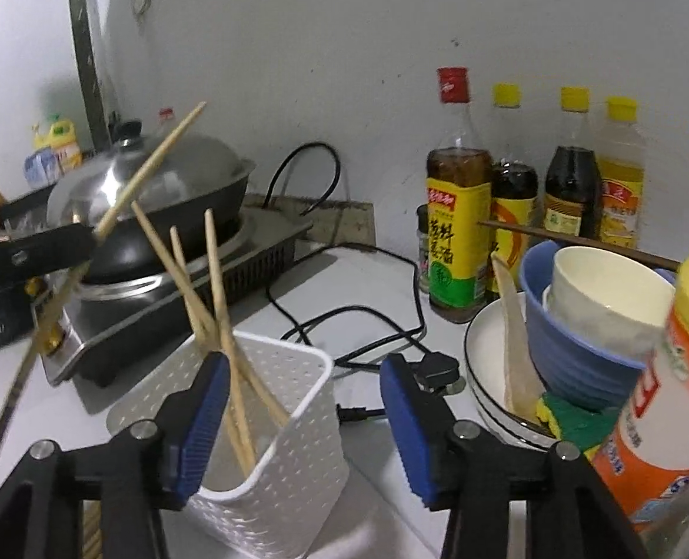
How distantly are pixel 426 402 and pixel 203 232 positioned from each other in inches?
14.13

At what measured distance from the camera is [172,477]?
0.215ft

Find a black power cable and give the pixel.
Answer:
(440, 371)

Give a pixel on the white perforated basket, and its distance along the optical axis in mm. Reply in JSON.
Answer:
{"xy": [286, 459], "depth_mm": 149}

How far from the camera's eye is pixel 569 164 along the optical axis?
0.290m

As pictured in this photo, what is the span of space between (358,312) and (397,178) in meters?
0.202

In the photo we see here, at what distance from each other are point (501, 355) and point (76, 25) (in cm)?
132.5

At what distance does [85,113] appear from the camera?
87.6cm

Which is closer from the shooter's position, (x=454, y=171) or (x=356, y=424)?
(x=356, y=424)

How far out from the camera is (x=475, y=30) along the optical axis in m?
0.328

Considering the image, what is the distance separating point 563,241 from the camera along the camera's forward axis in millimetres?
277

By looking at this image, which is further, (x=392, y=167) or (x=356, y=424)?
(x=392, y=167)

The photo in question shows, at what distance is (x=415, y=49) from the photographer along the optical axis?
1.259 ft

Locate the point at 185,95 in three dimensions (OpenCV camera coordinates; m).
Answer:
(-0.348, -0.416, 0.678)

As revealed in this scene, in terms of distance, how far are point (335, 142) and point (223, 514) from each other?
1.667 ft

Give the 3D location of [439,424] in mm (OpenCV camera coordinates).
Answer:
(26, 38, 88)

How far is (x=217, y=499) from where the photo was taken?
0.118m

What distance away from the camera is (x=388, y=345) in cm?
37.1
